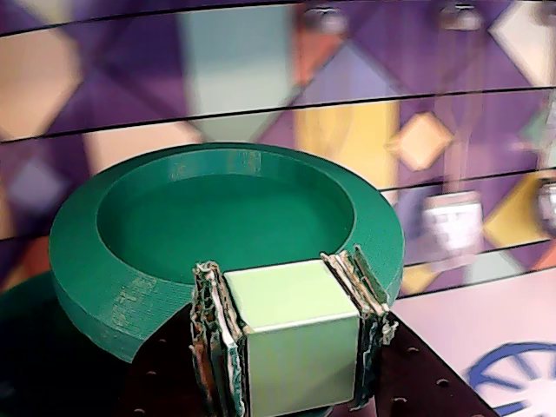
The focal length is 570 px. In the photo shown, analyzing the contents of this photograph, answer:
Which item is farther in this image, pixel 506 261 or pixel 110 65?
pixel 506 261

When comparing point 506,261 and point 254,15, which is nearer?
point 254,15

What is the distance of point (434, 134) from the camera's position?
0.378 metres

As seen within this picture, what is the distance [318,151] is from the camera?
0.362 metres

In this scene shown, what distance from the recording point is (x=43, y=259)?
34.3 cm

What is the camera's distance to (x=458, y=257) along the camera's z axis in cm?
41.2

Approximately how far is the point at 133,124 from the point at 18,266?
0.114 m

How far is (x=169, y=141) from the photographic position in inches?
13.16

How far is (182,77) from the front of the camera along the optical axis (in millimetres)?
323

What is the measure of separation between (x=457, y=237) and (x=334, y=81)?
0.139m

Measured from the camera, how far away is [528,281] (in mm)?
428

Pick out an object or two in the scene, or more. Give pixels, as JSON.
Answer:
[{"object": "lid", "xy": [221, 221]}]

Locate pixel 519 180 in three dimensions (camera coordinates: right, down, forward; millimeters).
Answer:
(160, -18, 404)

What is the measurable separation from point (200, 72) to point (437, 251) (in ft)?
0.684

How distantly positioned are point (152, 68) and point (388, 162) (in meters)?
0.162

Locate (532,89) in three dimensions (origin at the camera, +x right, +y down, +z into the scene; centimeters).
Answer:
(16.1, -8.0, 38.0)

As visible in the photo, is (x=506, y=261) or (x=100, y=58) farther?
(x=506, y=261)

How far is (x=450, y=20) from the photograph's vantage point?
348 mm
